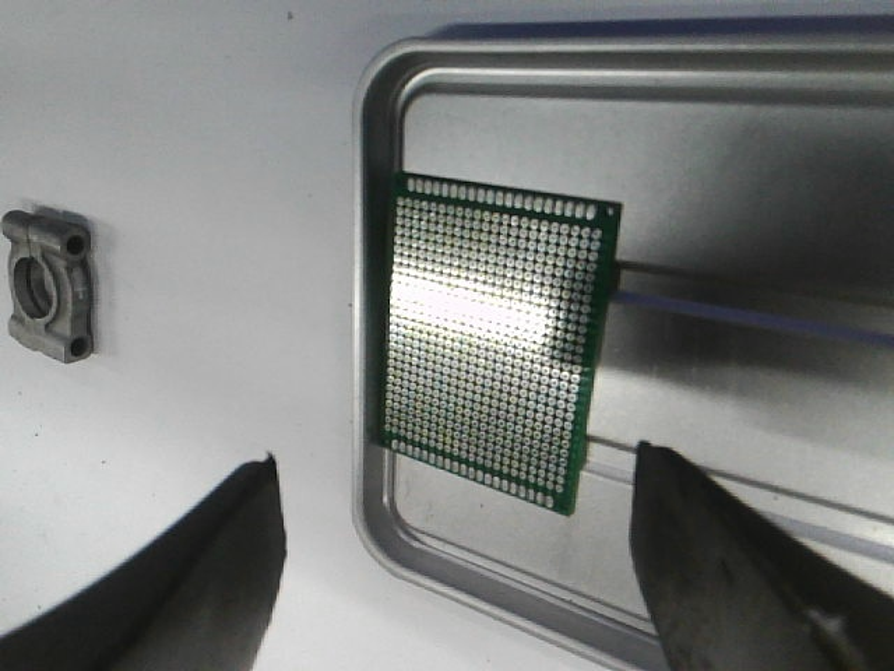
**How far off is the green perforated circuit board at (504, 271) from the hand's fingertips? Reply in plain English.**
The distance separating the green perforated circuit board at (504, 271) from the fingertips is 6.9 cm.

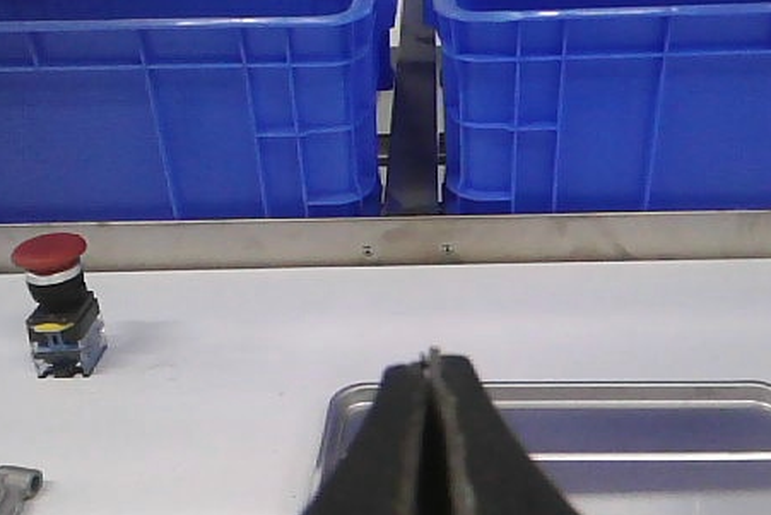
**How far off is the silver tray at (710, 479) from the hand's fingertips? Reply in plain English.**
The distance separating the silver tray at (710, 479) from the fingertips is 31.2 cm.

